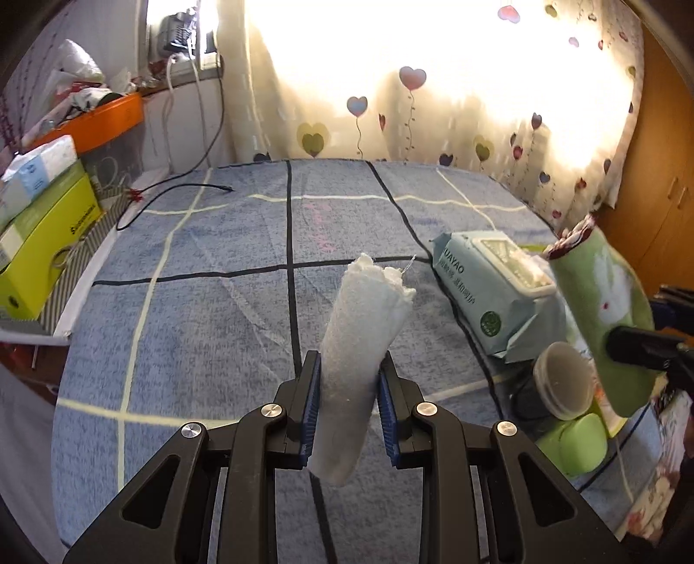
the spot at (205, 180) depth value ... 0.408 meters
the rolled white towel @ (362, 343) distance to camera ... 0.105 meters
camera range to the bed @ (195, 304) ... 0.235 meters
